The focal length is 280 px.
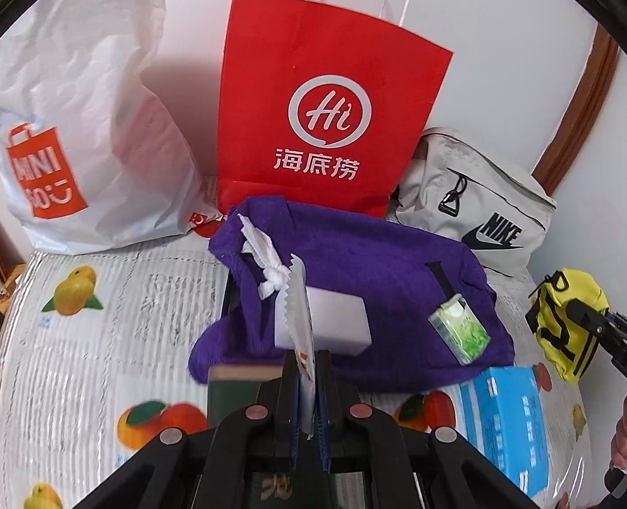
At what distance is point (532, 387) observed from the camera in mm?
204

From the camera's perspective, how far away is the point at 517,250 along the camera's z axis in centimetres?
39.3

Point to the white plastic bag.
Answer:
[86,125]

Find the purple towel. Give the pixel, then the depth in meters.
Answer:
(377,268), 0.341 meters

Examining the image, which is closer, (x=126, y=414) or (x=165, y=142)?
(x=126, y=414)

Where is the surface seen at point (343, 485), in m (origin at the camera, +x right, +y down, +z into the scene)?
(0.027, 0.188, 0.166)

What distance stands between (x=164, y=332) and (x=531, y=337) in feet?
1.751

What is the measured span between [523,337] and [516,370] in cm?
17.1

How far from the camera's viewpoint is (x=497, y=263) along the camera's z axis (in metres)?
0.411

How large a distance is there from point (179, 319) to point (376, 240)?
0.262m

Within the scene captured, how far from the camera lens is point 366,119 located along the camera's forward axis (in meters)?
0.266

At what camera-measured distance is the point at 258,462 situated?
0.190 feet

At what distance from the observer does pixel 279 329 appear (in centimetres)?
21.4

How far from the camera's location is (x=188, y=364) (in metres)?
0.196

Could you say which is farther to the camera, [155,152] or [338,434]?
[155,152]

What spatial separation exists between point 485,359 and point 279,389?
0.297m

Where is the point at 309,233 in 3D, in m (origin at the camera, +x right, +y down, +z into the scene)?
(-0.005, -0.027, 0.342)

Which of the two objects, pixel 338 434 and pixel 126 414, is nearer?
pixel 338 434

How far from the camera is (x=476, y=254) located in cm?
39.7
